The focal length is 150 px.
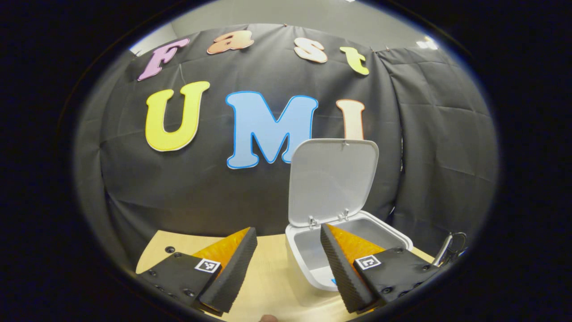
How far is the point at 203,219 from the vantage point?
0.529 meters

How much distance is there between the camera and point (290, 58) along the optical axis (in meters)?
0.521

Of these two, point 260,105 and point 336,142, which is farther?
point 260,105

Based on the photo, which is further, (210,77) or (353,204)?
(210,77)

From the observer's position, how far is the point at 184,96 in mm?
427

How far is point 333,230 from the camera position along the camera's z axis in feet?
0.390

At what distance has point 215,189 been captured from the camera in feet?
1.736

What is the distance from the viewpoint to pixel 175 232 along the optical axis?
0.494 m

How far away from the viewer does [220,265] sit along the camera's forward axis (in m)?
0.065

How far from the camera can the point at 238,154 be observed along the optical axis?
535mm

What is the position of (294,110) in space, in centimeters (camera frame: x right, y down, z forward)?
(3.8, -25.8, 56.6)

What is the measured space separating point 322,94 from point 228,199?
0.690 m

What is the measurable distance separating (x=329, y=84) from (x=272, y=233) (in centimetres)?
89.4

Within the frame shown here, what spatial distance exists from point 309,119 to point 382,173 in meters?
0.567

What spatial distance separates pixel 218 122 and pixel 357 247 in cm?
58.1

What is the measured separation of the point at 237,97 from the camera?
494 millimetres

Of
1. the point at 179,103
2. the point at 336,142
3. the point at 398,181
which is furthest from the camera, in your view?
the point at 398,181

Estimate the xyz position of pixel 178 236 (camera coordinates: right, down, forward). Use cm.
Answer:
(-54.5, 41.5, 48.1)

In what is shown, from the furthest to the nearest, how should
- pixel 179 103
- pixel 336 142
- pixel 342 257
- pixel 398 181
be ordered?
pixel 398 181 → pixel 179 103 → pixel 336 142 → pixel 342 257

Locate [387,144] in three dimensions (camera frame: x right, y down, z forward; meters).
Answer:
(0.623, -0.139, 0.707)

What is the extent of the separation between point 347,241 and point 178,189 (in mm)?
643

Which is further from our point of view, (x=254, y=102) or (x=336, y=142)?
(x=254, y=102)
